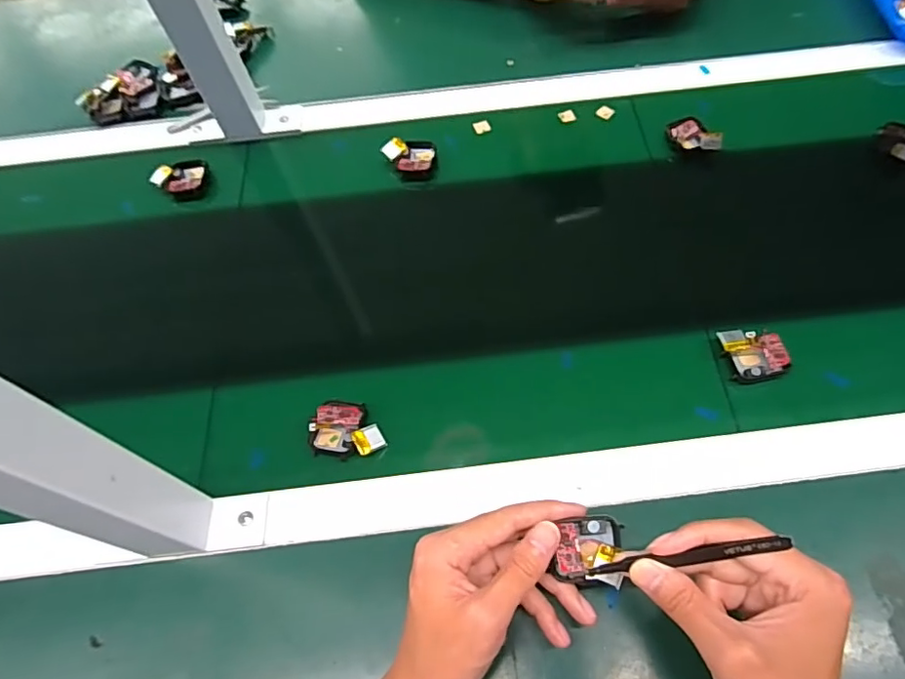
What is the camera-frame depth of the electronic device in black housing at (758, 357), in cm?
43.5
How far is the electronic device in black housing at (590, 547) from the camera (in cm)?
32.3
